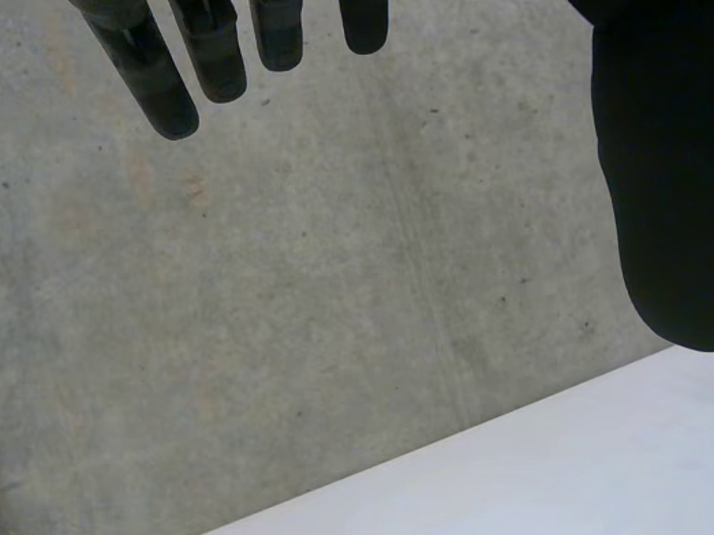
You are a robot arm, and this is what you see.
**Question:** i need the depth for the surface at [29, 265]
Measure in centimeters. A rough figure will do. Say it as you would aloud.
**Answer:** sixty-three centimetres

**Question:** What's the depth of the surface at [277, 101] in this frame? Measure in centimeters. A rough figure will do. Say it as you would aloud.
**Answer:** sixty-seven centimetres

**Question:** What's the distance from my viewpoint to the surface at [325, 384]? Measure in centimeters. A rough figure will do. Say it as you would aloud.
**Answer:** seventy centimetres

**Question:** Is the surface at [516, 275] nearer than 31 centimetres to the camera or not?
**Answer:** no

